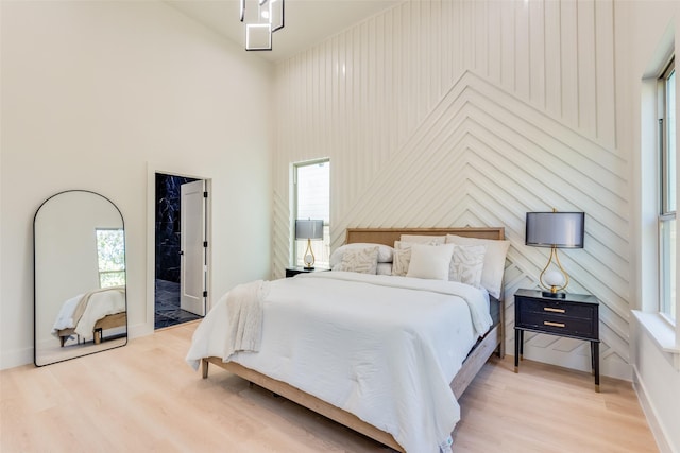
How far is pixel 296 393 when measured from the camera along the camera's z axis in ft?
6.56

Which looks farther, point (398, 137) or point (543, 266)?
point (398, 137)

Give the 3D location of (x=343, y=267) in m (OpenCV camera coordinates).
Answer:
(0.04, 0.47, 3.56)

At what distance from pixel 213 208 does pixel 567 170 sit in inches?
167

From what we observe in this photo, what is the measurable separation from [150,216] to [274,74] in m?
3.19

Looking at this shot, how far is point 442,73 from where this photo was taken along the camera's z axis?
11.8ft

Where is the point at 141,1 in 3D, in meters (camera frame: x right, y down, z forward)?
(-2.35, -2.67, 3.71)

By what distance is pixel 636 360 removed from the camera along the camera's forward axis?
244cm

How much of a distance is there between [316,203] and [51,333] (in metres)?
3.39

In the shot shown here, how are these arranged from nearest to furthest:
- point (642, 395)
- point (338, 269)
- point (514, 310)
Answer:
1. point (642, 395)
2. point (514, 310)
3. point (338, 269)

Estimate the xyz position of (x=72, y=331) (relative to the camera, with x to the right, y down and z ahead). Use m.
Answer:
(-2.69, 1.06, 3.14)

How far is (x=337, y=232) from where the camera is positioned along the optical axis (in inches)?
181

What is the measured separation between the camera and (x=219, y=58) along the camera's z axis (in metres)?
4.54

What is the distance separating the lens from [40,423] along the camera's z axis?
2010mm

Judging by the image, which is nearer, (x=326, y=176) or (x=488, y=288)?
(x=488, y=288)

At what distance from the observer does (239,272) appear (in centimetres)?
484

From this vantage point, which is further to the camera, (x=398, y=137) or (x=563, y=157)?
(x=398, y=137)

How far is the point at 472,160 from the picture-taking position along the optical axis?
11.1 ft

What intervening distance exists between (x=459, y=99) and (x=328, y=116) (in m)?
1.89

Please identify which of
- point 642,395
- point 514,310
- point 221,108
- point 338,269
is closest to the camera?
point 642,395

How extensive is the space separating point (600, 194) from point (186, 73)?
16.0 ft

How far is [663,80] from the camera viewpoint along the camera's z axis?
7.46ft

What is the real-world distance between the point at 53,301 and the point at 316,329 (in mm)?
2885
